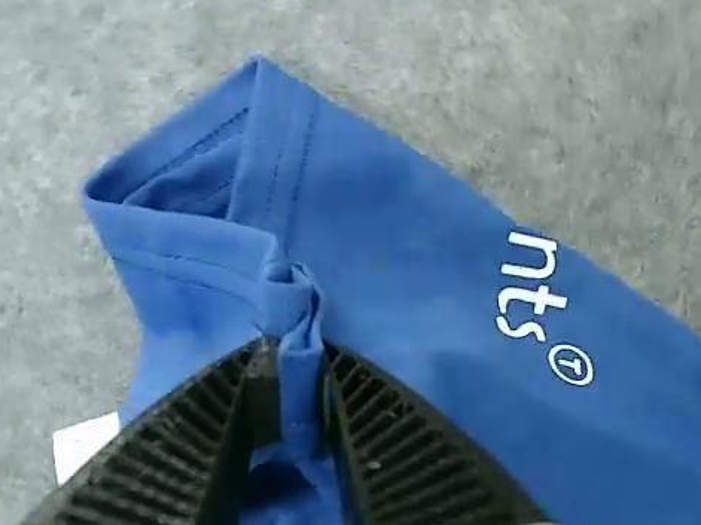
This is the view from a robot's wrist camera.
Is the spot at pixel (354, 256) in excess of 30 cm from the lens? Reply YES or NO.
NO
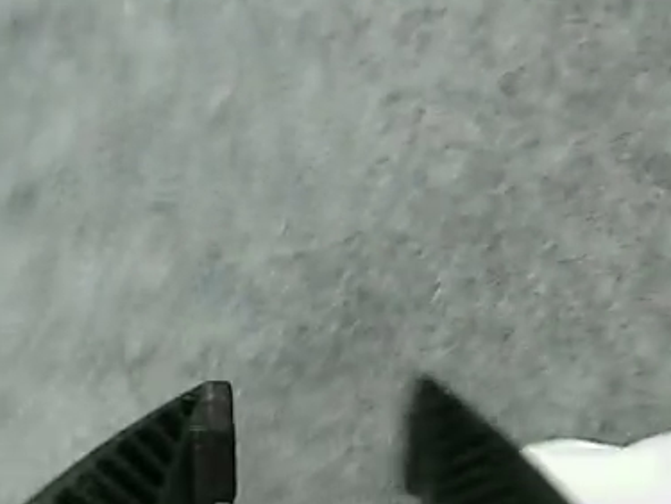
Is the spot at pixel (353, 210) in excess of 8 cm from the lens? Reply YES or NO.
YES
